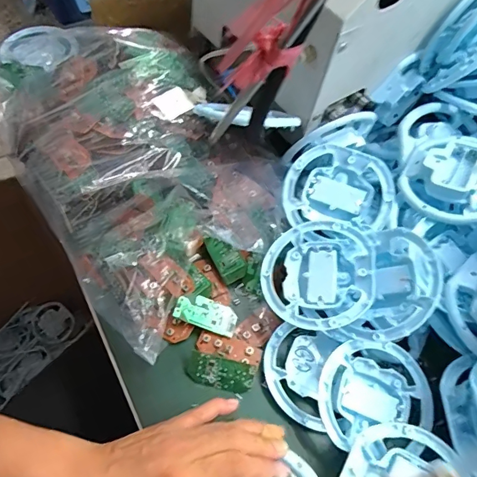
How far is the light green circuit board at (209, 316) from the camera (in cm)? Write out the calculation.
Edges: (176, 302), (236, 325)
True span ≈ 6.2 cm
Apparent span = √((236 − 176)² + (325 − 302)²) = 64 px
Focal length ≈ 440 px
Depth = focal length × true span ÷ apparent span = 440 × 6.2 ÷ 64 = 42.6 cm
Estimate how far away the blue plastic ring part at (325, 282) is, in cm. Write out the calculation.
Edges: (260, 276), (375, 276)
True span ≈ 10.9 cm
Apparent span = 375 − 260 = 115 px
Depth = focal length × true span ÷ apparent span = 440 × 10.9 ÷ 115 = 41.7 cm
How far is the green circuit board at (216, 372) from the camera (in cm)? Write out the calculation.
Edges: (184, 362), (253, 381)
True span ≈ 6.5 cm
Apparent span = √((253 − 184)² + (381 − 362)²) = 72 px
Depth = focal length × true span ÷ apparent span = 440 × 6.5 ÷ 72 = 39.7 cm
